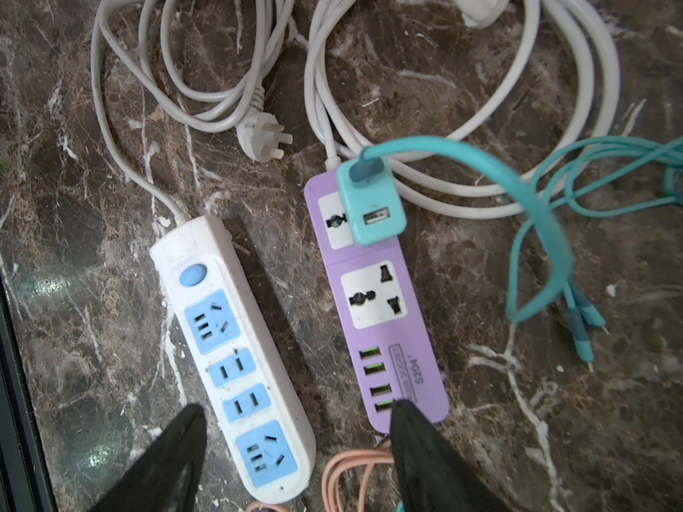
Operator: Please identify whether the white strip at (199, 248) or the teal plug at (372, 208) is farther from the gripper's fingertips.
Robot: the white strip
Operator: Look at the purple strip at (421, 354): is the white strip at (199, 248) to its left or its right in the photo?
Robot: left
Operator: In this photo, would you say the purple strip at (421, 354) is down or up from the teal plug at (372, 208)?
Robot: down
